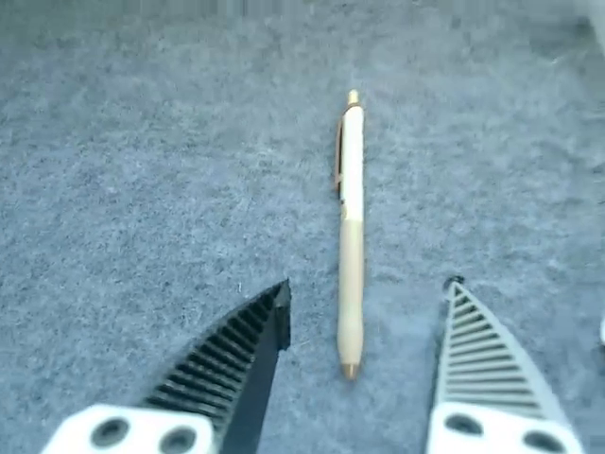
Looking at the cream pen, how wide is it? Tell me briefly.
It's about 1.0 cm across.

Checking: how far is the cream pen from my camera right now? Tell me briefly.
Roughly 18.8 cm from the viewpoint.

